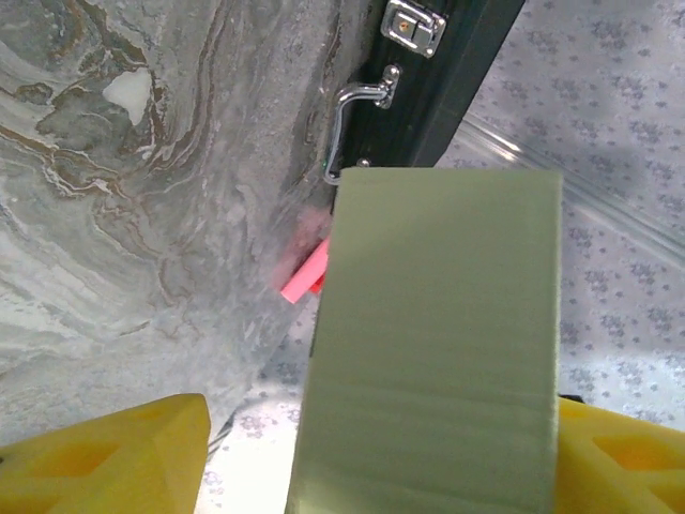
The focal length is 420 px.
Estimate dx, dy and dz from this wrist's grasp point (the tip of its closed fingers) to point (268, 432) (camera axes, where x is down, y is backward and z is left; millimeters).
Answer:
(282, -667, 146)

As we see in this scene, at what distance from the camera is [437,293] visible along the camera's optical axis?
72 millimetres

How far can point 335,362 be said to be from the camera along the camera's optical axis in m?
0.07

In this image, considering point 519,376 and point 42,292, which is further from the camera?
point 42,292

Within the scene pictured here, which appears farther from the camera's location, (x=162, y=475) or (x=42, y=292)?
(x=42, y=292)

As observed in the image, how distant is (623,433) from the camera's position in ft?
0.23

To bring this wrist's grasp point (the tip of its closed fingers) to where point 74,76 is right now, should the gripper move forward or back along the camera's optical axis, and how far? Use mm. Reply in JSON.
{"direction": "forward", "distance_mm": 32}

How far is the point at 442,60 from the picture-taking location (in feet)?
0.90

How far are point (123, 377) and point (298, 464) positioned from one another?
244mm

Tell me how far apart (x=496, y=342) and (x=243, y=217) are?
0.25 m

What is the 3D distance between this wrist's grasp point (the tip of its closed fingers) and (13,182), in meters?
0.12

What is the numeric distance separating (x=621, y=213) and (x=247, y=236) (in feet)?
2.48

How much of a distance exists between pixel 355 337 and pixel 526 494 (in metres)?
0.04

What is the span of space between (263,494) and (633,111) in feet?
2.80

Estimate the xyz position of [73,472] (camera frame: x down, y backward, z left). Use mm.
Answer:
(36, -69, 46)

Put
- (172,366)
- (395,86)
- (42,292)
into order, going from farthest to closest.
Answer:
(172,366)
(395,86)
(42,292)

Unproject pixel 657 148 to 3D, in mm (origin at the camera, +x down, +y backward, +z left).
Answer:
(-164, -624, -466)

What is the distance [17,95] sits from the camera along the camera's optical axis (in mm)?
114

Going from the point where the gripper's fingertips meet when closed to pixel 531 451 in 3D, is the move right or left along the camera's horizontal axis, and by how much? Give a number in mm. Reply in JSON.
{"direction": "right", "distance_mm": 27}

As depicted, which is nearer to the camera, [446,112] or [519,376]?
[519,376]

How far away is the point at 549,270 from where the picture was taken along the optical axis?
69 millimetres

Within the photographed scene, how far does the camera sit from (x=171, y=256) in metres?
0.24

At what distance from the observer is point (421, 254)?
7.4 cm

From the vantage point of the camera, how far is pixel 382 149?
1.160 ft

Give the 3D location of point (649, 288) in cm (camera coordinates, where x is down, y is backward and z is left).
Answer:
(5.7, -77.3, -56.1)

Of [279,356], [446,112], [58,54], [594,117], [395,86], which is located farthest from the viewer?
[279,356]

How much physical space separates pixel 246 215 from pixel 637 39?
520 mm
